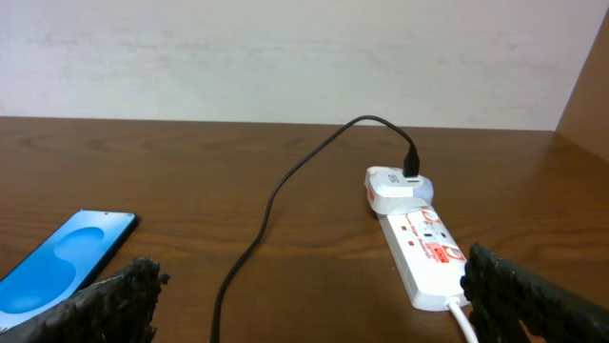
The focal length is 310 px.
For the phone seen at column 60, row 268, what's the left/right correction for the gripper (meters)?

The horizontal offset in the image from the tool tip to the phone seen at column 60, row 268 is 0.226 m to the left.

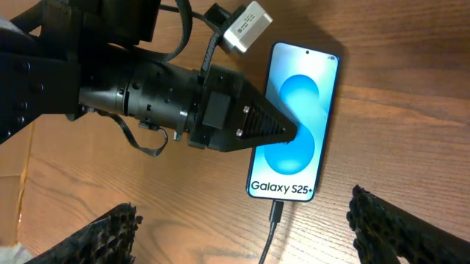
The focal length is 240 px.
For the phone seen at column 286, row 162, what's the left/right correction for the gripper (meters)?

The horizontal offset in the image from the tool tip to the phone seen at column 286, row 162 is 0.055 m to the right.

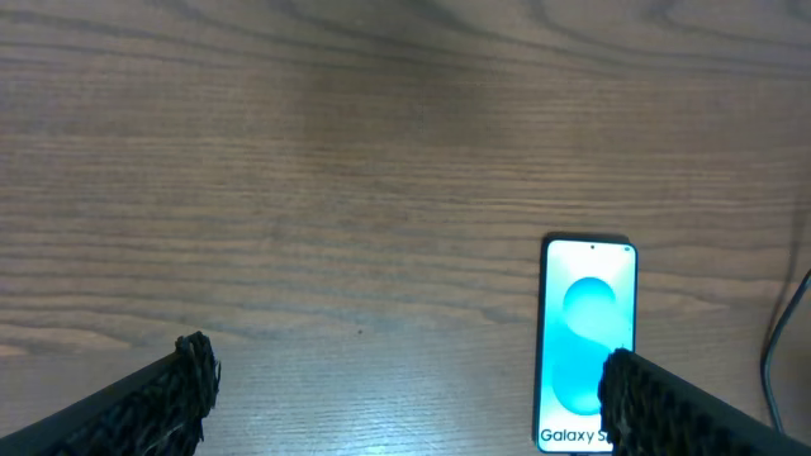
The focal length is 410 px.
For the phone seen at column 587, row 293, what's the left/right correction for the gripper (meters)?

The horizontal offset in the image from the tool tip to the phone seen at column 587, row 293 is 0.134 m to the right.

